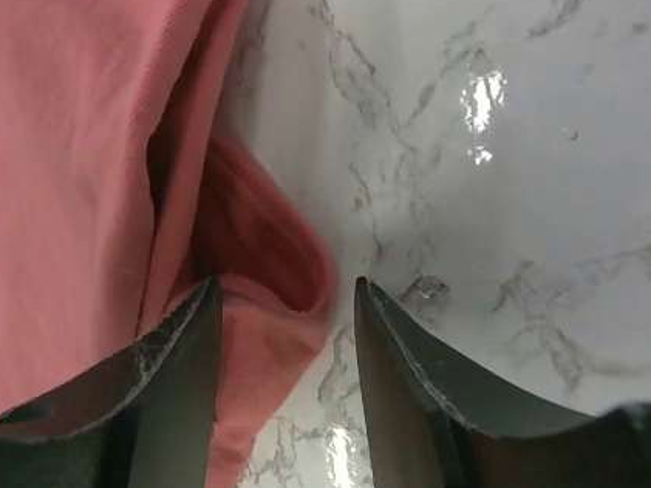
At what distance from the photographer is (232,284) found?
16.0cm

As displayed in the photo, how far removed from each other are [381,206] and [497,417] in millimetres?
77

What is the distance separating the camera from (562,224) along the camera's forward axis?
0.395ft

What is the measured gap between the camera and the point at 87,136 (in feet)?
0.457

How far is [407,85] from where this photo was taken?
130mm

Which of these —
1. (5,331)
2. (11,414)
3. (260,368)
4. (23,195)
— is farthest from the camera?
(5,331)

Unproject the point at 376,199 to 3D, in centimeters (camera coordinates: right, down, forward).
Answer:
(1.2, -1.1, 14.4)

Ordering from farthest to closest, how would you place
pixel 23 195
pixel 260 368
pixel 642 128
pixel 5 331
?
pixel 5 331, pixel 23 195, pixel 260 368, pixel 642 128

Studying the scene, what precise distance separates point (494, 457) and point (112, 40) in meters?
0.121

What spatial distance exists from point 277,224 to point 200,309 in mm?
41

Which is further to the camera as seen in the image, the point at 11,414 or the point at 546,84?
the point at 546,84

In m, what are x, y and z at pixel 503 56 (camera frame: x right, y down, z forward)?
(0.034, -0.036, 0.117)

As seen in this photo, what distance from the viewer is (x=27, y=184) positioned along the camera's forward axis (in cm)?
19.2

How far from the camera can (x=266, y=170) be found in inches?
6.36

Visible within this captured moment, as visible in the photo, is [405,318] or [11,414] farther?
[405,318]

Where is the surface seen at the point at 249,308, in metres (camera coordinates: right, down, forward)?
(-0.020, 0.017, 0.160)

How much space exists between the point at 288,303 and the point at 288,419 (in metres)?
0.044

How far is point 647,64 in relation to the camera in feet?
0.340

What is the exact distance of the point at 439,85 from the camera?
126mm

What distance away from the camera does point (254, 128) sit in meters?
0.160

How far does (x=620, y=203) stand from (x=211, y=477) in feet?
0.521

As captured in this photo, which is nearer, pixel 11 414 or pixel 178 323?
pixel 11 414

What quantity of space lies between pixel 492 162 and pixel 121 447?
0.091 metres
